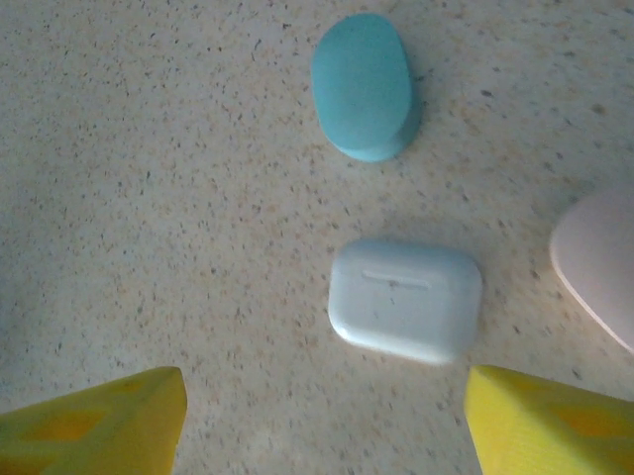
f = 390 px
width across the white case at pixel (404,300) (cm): 5.8
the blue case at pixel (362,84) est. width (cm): 4.1
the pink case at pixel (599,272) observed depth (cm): 11.7
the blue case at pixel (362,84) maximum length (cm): 6.1
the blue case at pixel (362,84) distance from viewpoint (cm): 15.4
